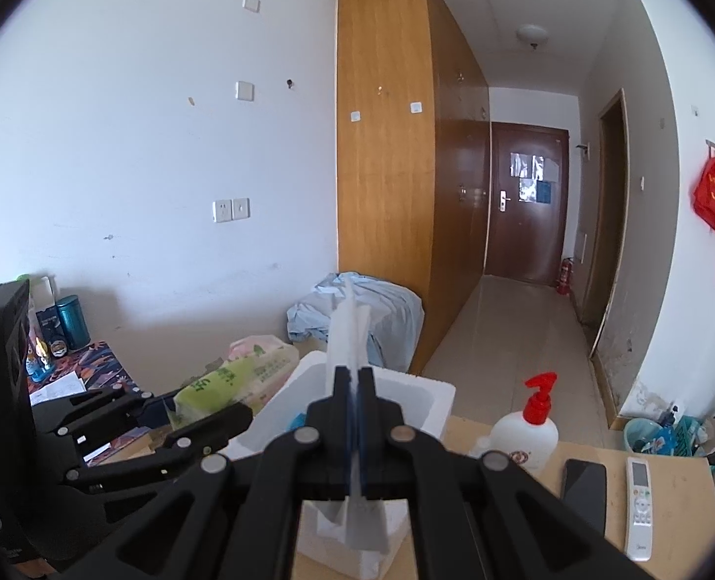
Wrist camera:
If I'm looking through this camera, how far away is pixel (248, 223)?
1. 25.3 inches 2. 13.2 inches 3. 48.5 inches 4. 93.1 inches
3. 48.5 inches

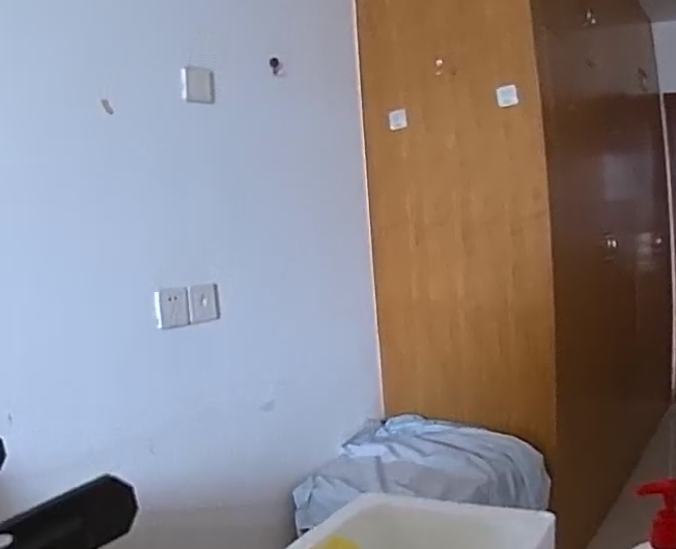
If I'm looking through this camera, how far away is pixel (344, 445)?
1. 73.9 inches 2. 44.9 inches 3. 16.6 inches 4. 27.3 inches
1. 73.9 inches

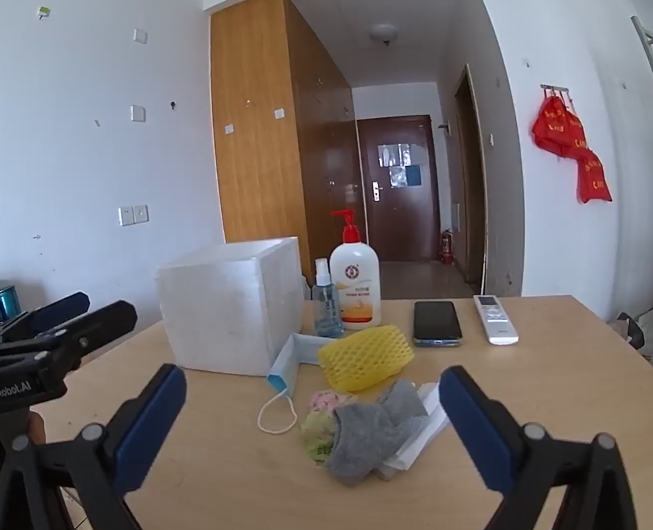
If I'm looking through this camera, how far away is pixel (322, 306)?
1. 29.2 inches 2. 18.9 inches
2. 18.9 inches

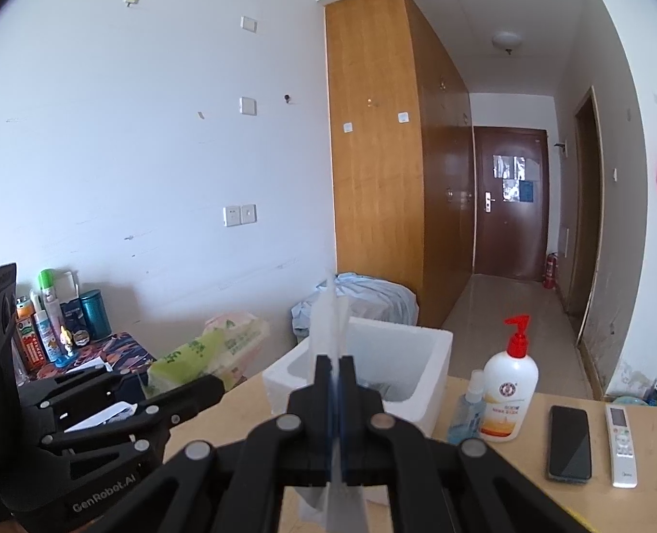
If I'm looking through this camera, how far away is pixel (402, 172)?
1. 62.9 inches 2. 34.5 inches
1. 62.9 inches

